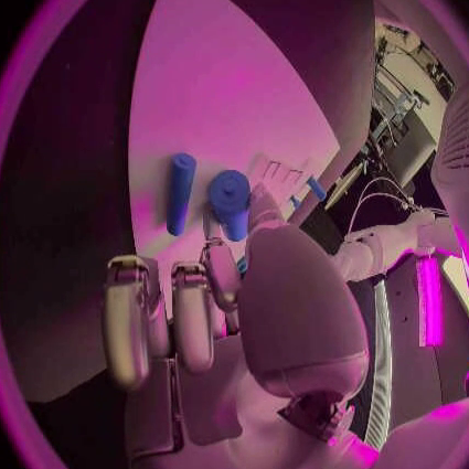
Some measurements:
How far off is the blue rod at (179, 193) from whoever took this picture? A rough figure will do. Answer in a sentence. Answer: The camera depth at the blue rod at (179, 193) is 0.08 metres.
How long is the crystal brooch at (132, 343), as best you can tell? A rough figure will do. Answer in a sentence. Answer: I can't find the crystal brooch in this picture.
